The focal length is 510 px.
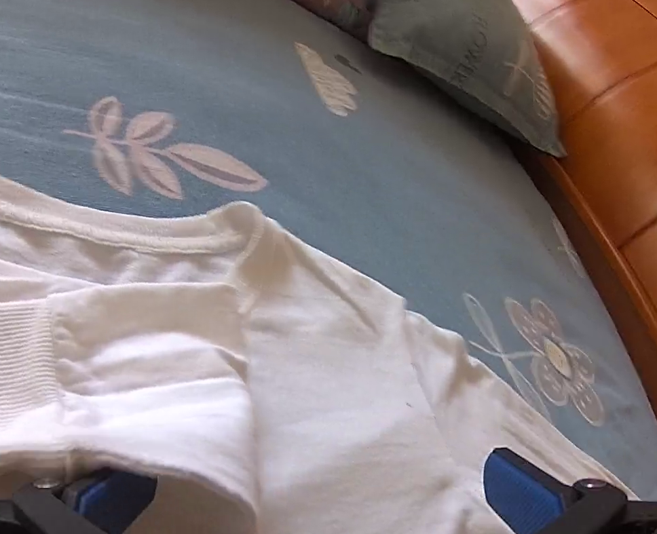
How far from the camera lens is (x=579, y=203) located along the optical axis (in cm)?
79.6

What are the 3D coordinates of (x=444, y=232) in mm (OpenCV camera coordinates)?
(105, -33, 451)

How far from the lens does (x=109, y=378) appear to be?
0.476 feet

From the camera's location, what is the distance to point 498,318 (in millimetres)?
422

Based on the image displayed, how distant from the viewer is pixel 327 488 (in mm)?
195

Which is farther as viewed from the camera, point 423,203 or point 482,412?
point 423,203

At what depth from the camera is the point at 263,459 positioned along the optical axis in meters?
0.19

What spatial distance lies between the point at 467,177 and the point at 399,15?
0.852 ft

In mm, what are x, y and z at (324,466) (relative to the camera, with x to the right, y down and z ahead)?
(-1, 84, 202)

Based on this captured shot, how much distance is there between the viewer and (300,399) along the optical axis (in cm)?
21.8

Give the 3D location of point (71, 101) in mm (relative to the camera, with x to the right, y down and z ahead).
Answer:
(-144, -98, 250)

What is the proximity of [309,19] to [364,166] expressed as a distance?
342 millimetres

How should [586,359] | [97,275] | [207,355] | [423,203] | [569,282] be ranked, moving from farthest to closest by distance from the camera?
[569,282]
[586,359]
[423,203]
[97,275]
[207,355]

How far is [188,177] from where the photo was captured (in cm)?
27.1

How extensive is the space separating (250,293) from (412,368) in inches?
4.08

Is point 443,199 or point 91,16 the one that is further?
point 443,199

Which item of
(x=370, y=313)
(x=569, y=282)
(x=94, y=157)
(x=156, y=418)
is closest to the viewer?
(x=156, y=418)

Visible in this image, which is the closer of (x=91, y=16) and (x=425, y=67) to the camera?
(x=91, y=16)

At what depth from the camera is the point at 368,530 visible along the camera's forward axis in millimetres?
194

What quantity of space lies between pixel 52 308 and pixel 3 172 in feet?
0.30

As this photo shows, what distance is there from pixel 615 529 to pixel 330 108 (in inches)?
17.02

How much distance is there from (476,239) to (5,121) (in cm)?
42.4

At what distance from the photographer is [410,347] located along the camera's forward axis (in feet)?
0.96
